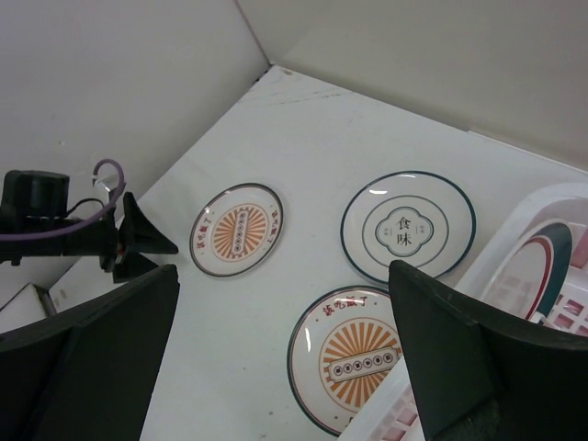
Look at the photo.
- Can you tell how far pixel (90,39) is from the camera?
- 63.2 centimetres.
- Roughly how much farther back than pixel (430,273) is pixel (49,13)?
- 11.8 centimetres.
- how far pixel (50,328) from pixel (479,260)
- 31.1 centimetres.
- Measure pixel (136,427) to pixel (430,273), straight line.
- 41.5 centimetres.
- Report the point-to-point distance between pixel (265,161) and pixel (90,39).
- 37.1 centimetres.
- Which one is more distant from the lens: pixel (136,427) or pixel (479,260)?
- Pixel (479,260).
